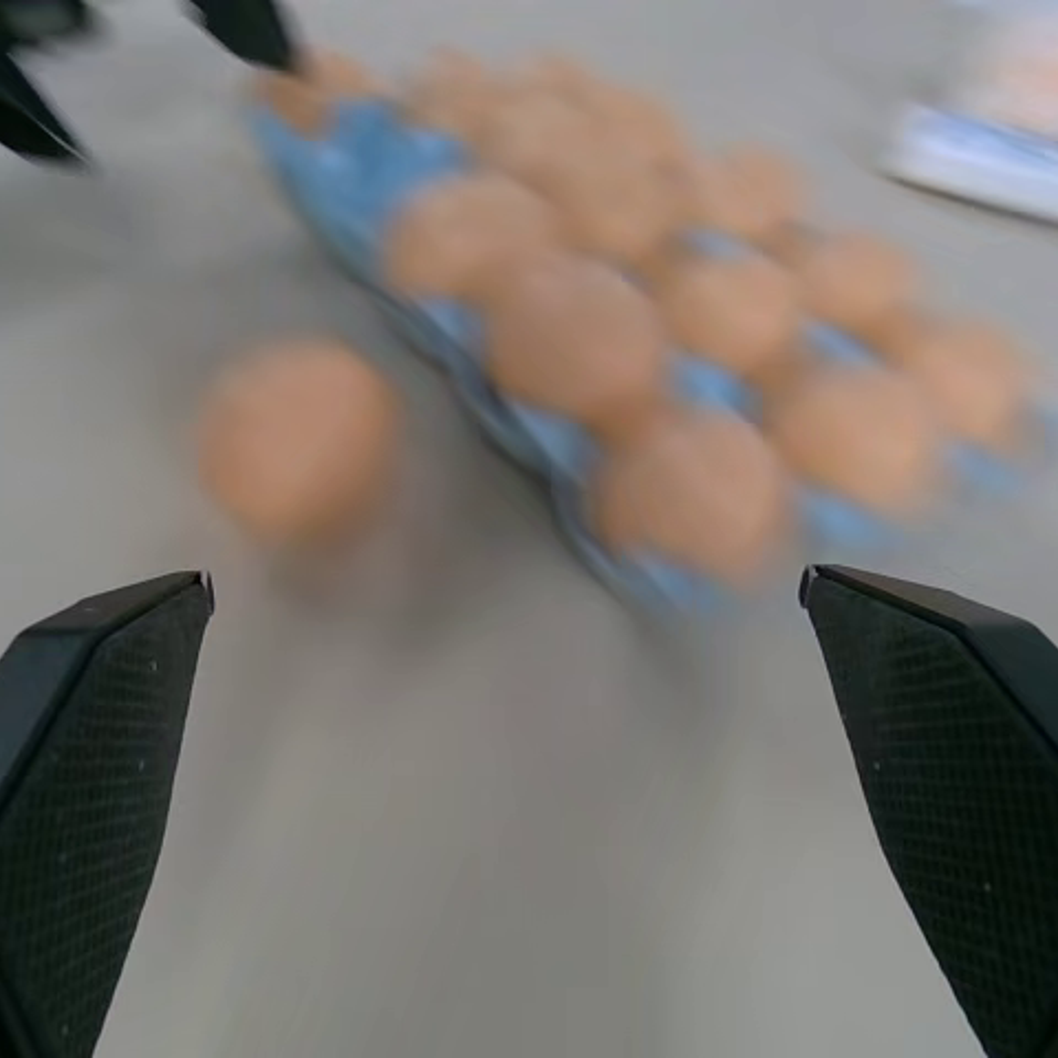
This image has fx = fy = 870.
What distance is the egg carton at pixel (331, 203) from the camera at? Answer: 28.5 centimeters
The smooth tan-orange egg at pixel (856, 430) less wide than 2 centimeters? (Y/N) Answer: N
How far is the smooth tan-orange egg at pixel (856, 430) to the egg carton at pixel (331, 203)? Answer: 17.8 centimeters
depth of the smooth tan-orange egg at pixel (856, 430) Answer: 21.1 centimeters
